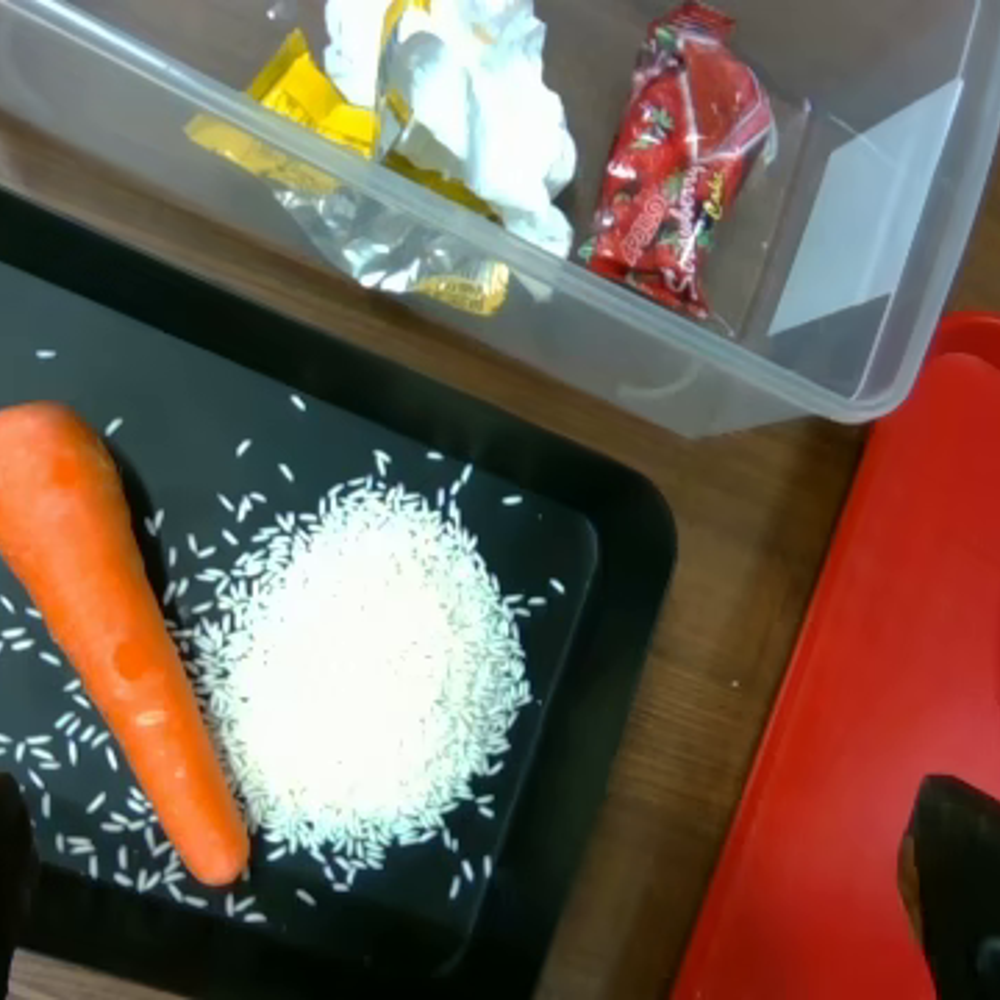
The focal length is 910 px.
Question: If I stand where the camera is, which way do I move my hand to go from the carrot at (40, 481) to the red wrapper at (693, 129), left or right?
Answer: right

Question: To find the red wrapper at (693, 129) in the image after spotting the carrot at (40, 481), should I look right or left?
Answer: right

